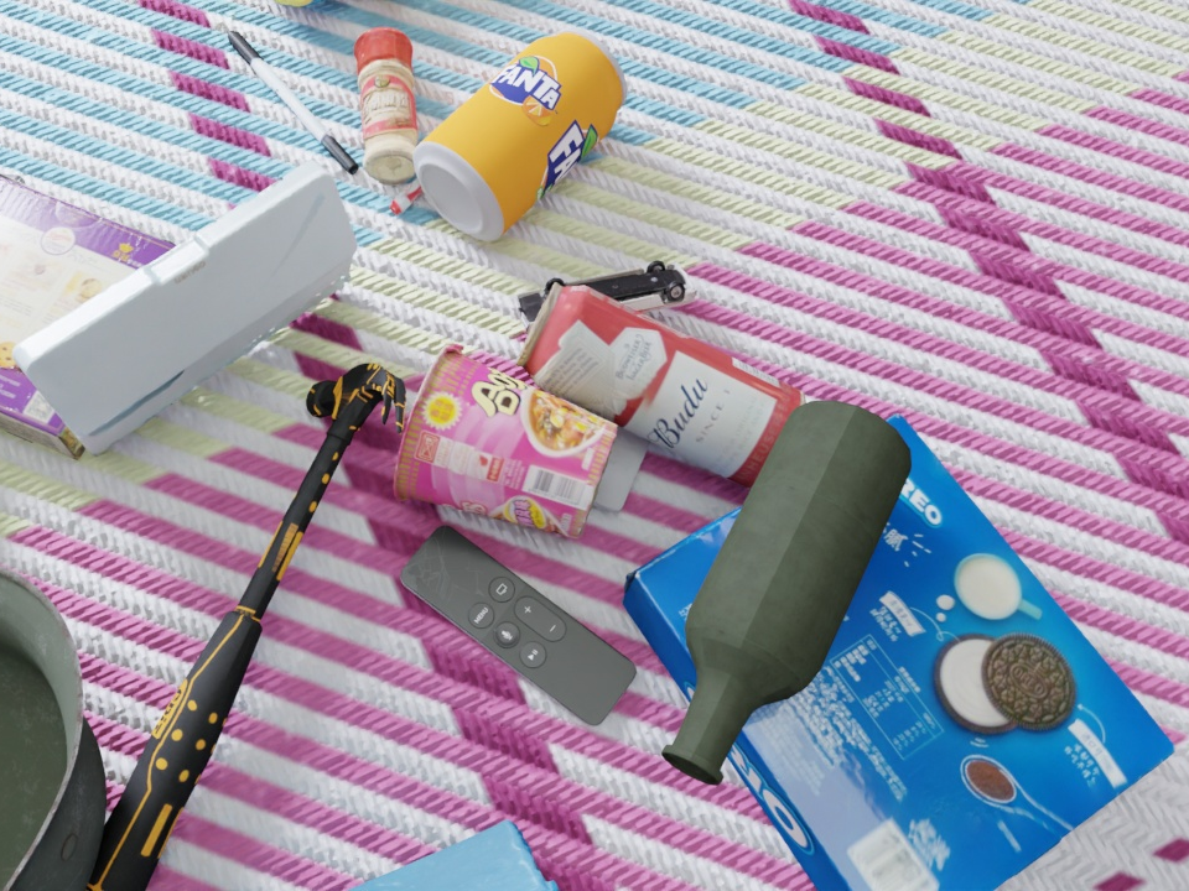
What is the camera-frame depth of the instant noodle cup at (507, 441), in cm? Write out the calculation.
Opposite edges: (409, 413), (603, 478)
Real span parallel to the image plane ≈ 11.8 cm
Span in the image = sqrt((603 - 409)^2 + (478 - 413)^2) = 205 px
Focal length ≈ 1140 px
Depth = focal length * real span / span in the image = 1140 * 11.8 / 205 = 65.6 cm
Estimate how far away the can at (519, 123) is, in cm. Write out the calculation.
Opposite edges: (437, 214), (607, 51)
Real span parallel to the image plane ≈ 15.7 cm
Span in the image = sqrt((607 - 437)^2 + (214 - 51)^2) = 236 px
Depth = focal length * real span / span in the image = 1140 * 15.7 / 236 = 75.8 cm
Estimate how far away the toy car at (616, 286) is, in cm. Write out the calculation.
Opposite edges: (519, 308), (688, 279)
Real span parallel to the image plane ≈ 11.1 cm
Span in the image = sqrt((688 - 519)^2 + (308 - 279)^2) = 171 px
Depth = focal length * real span / span in the image = 1140 * 11.1 / 171 = 74.0 cm
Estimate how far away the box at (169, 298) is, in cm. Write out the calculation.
Opposite edges: (49, 404), (345, 209)
Real span parallel to the image plane ≈ 20.6 cm
Span in the image = sqrt((345 - 49)^2 + (404 - 209)^2) = 354 px
Depth = focal length * real span / span in the image = 1140 * 20.6 / 354 = 66.3 cm
